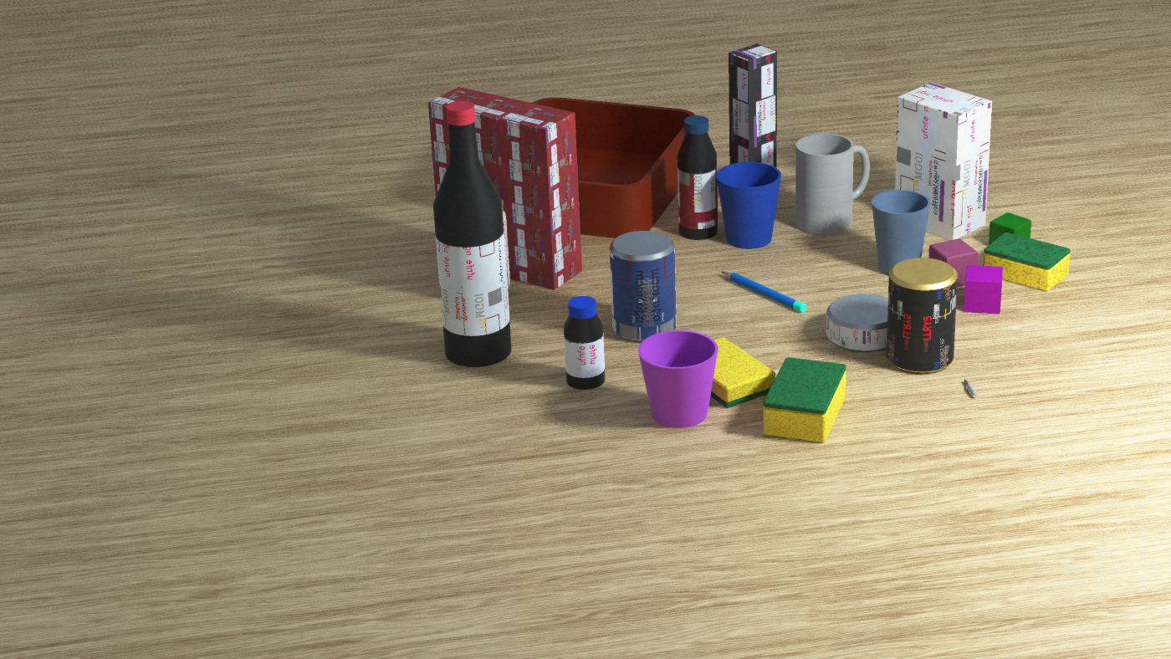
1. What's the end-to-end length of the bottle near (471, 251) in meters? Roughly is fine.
0.3
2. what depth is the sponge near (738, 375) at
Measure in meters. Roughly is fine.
2.3
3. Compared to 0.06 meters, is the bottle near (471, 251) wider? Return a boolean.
True
